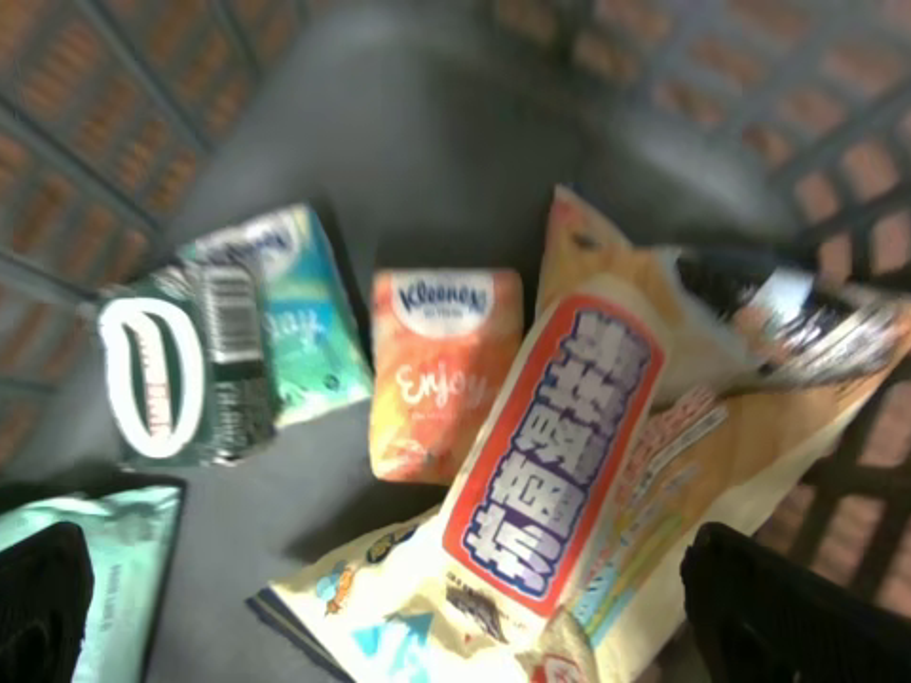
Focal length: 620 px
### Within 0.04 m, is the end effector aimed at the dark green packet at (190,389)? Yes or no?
No.

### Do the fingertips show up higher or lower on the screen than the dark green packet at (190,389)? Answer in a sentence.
The fingertips are lower in the image.

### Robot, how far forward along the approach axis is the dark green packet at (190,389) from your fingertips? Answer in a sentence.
The axial distance from the jaws to the dark green packet at (190,389) is 9.4 cm.

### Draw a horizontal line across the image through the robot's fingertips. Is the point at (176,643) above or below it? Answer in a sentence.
In the image, the point at (176,643) is below the robot's fingertips.

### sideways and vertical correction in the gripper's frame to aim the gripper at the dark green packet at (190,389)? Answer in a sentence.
The alignment correction needed for the dark green packet at (190,389) in the gripper frame is 5.8 cm to the left and 2.5 cm down.

